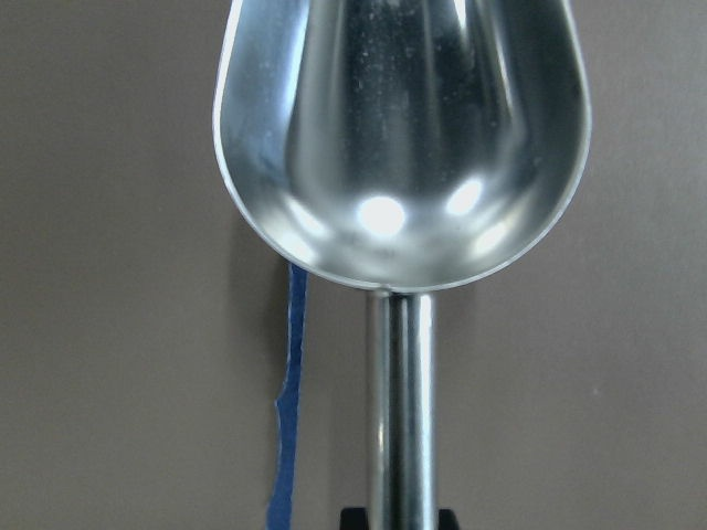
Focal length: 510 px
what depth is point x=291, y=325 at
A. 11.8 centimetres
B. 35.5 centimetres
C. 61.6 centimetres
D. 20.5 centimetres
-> D
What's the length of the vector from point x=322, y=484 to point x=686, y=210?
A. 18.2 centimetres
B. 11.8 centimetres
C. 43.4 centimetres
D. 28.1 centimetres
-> A
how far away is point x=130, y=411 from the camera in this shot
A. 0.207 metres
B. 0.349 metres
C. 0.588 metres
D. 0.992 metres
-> A
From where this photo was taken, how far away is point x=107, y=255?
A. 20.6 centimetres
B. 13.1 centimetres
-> A
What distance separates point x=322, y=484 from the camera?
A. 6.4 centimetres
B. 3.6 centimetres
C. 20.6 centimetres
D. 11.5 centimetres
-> C
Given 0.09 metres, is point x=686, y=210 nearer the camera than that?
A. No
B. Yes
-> A
